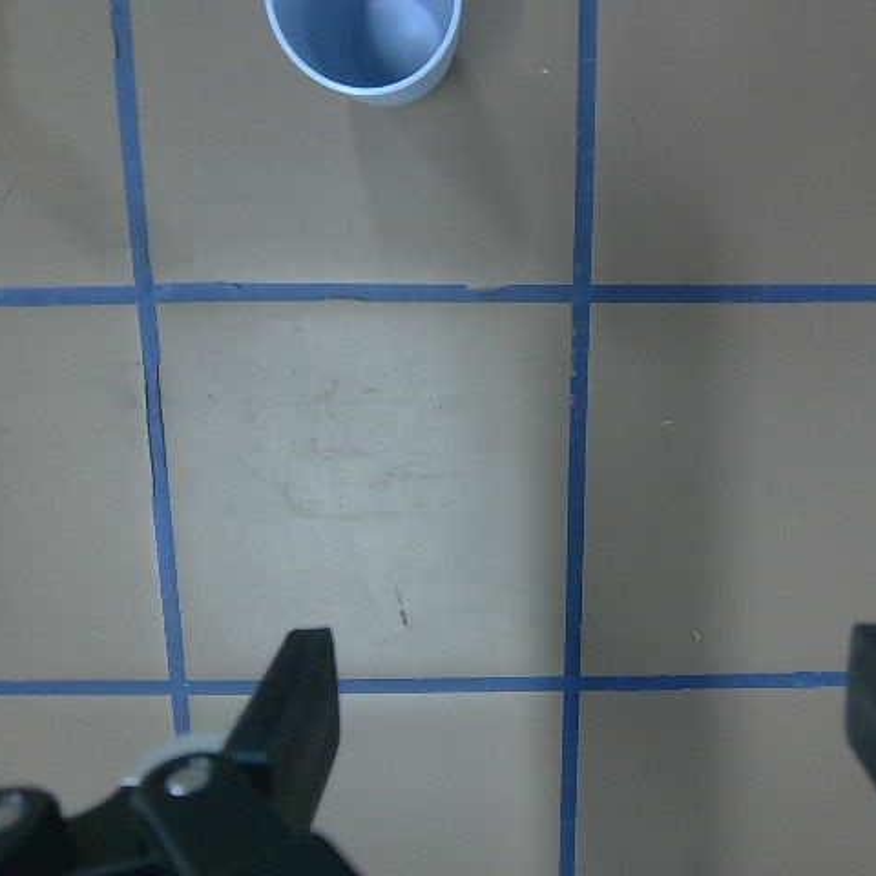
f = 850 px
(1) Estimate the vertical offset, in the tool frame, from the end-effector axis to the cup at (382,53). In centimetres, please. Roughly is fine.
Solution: Move the gripper 17cm up.
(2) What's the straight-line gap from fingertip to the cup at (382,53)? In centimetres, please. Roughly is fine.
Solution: About 38cm straight-line.
